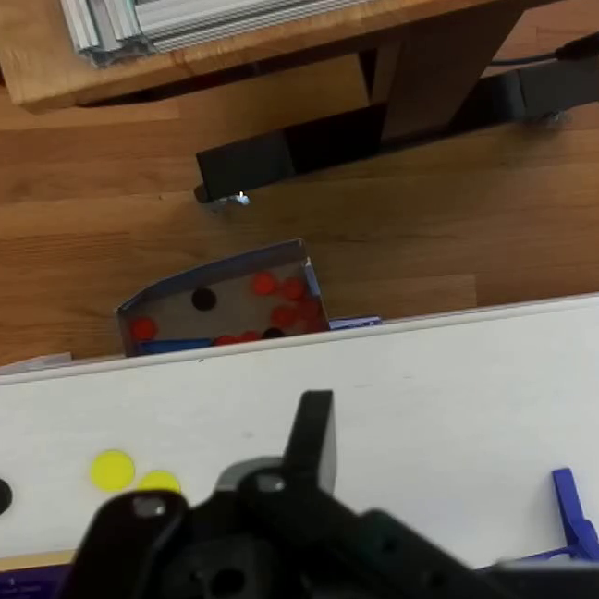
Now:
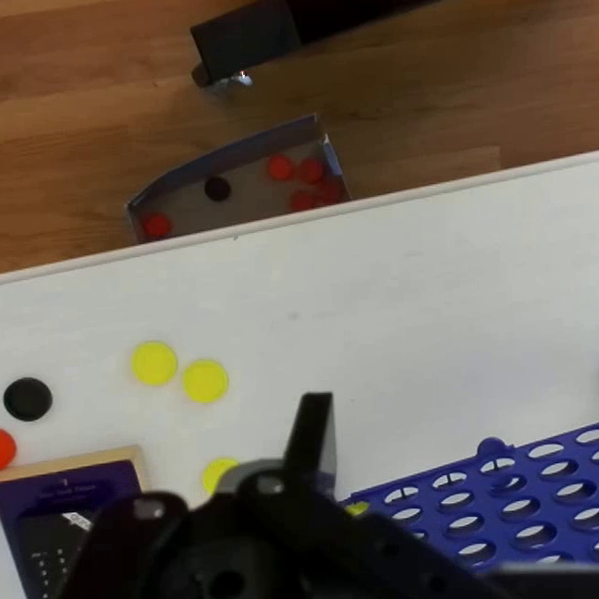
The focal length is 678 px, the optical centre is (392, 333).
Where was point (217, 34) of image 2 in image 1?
[219, 161]
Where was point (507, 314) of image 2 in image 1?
[446, 447]
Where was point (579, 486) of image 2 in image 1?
out of view
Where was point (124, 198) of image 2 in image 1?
[116, 300]
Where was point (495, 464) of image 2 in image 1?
hidden
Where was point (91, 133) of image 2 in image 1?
[94, 237]
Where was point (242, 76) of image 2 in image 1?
[241, 196]
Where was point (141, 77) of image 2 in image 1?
[148, 190]
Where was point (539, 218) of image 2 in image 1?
[479, 361]
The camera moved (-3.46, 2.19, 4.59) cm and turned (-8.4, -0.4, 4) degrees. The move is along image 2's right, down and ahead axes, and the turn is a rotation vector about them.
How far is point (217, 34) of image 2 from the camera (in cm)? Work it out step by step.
In image 1: (219, 161)
Lens distortion: small
With the camera's turn undone = (219, 161) rotated by (8.4, 0.4, -4) degrees = (200, 64)
Shift in y = 64 − 34 = 30 px
Pixels from centre = 64 − 333 = -269 px
Depth = (focal length × move down − pixels from centre × move ahead) ÷ shift = (678 × 2.19 − (-269) × 4.59) ÷ 30 = (1484.82 − (-1234.71)) ÷ 30 = 2719.53 ÷ 30 = 90.7 cm
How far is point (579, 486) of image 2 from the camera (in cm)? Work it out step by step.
In image 1: out of view, so can't triangulate
Depth by eye ≈ 40.9 cm
